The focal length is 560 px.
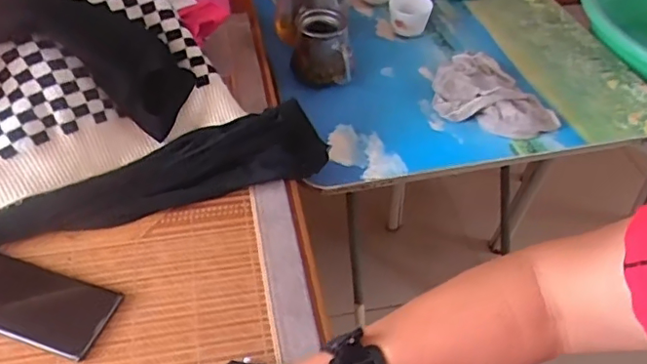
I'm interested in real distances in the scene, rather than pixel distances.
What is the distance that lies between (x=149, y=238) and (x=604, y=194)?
4.436 feet

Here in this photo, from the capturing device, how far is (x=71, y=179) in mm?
615

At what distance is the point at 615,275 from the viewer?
1.046ft

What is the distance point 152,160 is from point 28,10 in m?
0.205

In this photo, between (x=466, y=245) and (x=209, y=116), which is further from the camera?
(x=466, y=245)

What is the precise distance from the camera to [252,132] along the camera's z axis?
0.664 metres

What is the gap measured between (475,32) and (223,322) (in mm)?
699

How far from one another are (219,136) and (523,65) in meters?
0.512

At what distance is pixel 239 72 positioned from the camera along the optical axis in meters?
0.814

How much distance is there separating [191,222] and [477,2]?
721mm

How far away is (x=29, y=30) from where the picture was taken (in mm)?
606

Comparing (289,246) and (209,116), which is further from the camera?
(209,116)

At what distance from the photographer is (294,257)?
579mm

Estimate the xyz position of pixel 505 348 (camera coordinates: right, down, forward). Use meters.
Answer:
(0.123, 0.112, 0.379)

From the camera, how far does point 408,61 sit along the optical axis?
90.8cm

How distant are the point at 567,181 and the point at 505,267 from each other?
1.207 m

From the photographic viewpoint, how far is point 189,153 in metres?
0.642

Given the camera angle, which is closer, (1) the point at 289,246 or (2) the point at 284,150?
(1) the point at 289,246

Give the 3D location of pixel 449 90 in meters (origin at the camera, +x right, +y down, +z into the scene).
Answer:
(0.180, -0.130, 0.797)

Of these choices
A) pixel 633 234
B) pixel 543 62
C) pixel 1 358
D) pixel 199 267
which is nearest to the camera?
pixel 633 234

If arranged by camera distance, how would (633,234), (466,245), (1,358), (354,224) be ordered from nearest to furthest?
(633,234) → (1,358) → (354,224) → (466,245)

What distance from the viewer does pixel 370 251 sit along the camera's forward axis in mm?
1276

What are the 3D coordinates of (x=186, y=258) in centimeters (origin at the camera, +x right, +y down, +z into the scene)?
(-13.9, 7.7, 56.8)
